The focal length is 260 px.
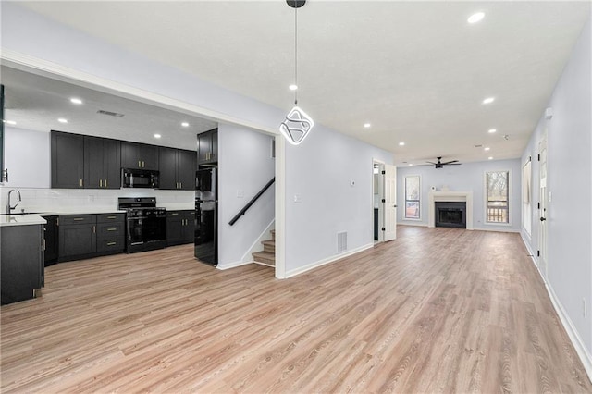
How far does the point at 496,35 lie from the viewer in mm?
2195

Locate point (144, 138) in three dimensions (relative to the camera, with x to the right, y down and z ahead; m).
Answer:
(-3.43, -1.33, 5.79)

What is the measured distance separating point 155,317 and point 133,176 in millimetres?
4455

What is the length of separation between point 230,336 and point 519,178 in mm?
11083

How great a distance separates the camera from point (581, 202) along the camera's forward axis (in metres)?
2.13

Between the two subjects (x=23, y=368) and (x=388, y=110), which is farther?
(x=388, y=110)

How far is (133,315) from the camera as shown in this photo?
2.78 meters

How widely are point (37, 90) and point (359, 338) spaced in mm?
4825

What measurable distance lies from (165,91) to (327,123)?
2911 millimetres

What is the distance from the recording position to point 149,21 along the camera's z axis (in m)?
2.06

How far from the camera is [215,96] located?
317 cm

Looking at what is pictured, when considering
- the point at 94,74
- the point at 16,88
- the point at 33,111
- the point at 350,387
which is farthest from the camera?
the point at 33,111

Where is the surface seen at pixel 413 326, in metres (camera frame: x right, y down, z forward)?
(1.18, 1.31, 2.56)

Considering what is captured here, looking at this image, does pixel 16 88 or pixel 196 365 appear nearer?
pixel 196 365

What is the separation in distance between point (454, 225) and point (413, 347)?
32.1ft

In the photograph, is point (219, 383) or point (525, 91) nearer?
point (219, 383)

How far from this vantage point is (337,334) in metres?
2.43

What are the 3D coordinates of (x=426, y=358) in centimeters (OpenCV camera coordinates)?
(106, 131, 207)

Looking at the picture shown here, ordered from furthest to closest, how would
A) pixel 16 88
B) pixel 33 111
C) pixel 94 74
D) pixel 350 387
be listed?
pixel 33 111 → pixel 16 88 → pixel 94 74 → pixel 350 387

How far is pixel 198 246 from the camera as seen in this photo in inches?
201

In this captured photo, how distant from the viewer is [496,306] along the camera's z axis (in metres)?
3.02

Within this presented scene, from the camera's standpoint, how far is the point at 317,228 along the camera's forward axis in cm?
482

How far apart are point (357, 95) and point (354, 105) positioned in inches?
14.9
